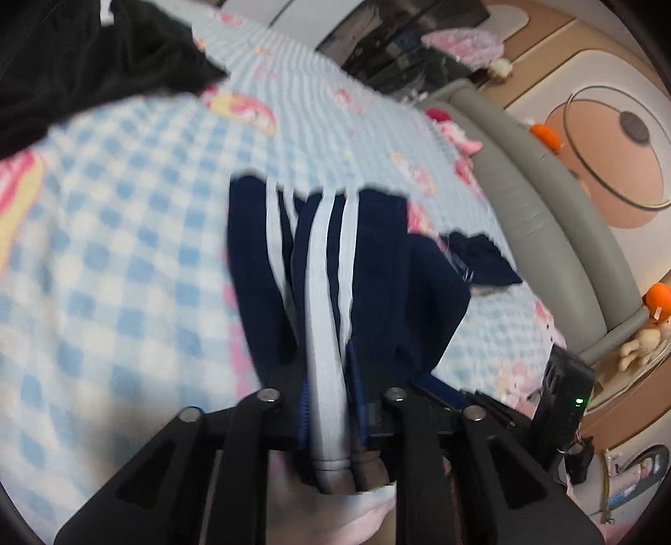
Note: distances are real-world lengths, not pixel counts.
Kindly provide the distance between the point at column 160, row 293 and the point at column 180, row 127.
Around 16.5 cm.
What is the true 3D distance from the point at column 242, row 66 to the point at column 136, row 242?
I'd say 49.8 cm.
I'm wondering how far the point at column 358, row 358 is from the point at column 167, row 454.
It comes to 7.9 cm.
